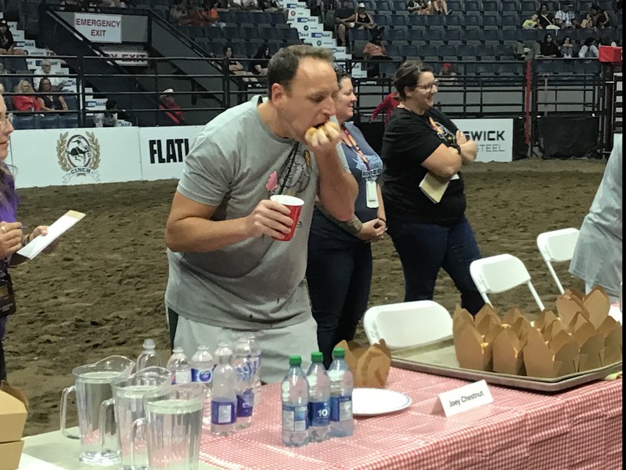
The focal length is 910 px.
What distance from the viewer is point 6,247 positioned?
8.27 feet

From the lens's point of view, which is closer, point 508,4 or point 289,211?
point 289,211

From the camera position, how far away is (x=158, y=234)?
8.75 m

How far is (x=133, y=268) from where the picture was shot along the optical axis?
7.44 m

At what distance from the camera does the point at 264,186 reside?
2.71 m

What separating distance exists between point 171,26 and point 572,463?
17.1m

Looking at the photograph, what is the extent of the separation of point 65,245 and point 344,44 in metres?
13.2

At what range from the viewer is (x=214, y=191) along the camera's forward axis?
8.70ft

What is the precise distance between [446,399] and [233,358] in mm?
556

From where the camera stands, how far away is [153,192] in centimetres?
1119

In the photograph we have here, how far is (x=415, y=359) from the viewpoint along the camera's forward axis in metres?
2.92

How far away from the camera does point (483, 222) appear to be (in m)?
9.29

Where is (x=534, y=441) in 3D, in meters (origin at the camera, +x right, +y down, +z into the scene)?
(0.58, 0.54, 2.37)

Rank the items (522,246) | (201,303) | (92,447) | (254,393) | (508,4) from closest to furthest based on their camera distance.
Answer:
(92,447) < (254,393) < (201,303) < (522,246) < (508,4)

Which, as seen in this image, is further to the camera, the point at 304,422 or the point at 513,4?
the point at 513,4

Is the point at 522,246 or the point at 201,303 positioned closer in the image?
the point at 201,303

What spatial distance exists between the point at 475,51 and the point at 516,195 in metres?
10.5

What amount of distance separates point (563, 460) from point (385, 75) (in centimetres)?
1682

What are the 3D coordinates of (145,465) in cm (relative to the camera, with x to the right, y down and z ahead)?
(-35, 48, 189)

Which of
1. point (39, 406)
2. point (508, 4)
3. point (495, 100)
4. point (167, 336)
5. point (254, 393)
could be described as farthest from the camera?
point (508, 4)

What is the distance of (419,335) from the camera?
334cm

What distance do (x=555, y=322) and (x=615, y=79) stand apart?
14020mm

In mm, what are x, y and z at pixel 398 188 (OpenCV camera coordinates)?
(432, -234, 4560)
